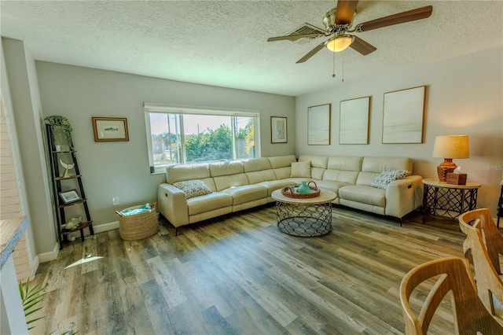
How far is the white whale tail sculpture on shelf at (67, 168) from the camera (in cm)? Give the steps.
Edge pixels: (59, 159), (71, 176)
Actual span ≈ 25.7 cm
Span in the image = √((71 - 59)² + (176 - 159)²) = 21 px
Focal length ≈ 220 px
Depth = focal length · actual span / span in the image = 220 · 25.7 / 21 = 269.2 cm
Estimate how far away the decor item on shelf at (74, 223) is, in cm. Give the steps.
Edge pixels: (66, 229), (81, 216)
Actual span ≈ 26.1 cm
Span in the image = √((81 - 66)² + (229 - 216)²) = 20 px
Depth = focal length · actual span / span in the image = 220 · 26.1 / 20 = 287.1 cm
